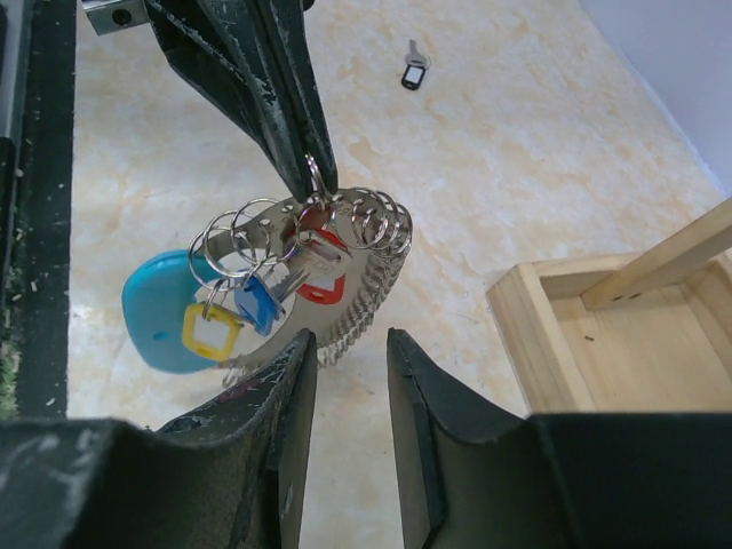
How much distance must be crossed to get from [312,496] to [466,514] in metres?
0.244

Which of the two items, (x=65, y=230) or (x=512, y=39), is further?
(x=512, y=39)

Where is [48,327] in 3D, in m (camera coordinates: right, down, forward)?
(-0.208, 0.032, 0.291)

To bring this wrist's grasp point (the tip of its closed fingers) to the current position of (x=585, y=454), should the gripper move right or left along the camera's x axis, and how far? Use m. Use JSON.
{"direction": "right", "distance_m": 0.020}

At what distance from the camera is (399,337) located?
13.3 centimetres

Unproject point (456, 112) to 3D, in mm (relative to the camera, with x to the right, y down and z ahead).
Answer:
(101, -183, 495)

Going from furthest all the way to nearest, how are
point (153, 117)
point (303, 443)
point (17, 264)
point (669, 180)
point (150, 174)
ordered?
point (669, 180) > point (153, 117) > point (150, 174) > point (17, 264) > point (303, 443)

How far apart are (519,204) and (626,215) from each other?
0.443ft

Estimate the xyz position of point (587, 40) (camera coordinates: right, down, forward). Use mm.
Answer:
(330, -355, 661)

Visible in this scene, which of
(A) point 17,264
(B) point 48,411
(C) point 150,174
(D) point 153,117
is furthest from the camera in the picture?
(D) point 153,117

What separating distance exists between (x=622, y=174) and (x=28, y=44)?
2.047ft

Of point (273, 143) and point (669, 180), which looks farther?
point (669, 180)

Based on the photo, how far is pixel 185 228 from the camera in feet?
1.115

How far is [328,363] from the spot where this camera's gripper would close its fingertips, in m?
0.173

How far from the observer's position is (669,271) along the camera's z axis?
0.342m

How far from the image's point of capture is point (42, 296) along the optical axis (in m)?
0.300

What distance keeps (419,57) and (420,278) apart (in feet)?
0.983

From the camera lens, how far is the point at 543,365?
320mm

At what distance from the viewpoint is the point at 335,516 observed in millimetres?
273

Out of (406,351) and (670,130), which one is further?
(670,130)

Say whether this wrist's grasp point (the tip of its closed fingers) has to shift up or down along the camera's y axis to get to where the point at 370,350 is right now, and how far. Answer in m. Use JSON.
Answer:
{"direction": "down", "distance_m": 0.033}

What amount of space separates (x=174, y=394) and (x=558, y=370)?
0.255 meters

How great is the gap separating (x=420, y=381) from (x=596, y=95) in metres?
0.635

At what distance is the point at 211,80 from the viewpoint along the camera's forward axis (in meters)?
0.153

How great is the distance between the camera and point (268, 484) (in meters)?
0.069

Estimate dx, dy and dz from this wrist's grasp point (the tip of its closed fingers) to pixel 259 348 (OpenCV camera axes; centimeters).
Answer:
(-4.1, 0.9, 3.9)

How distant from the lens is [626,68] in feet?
2.136
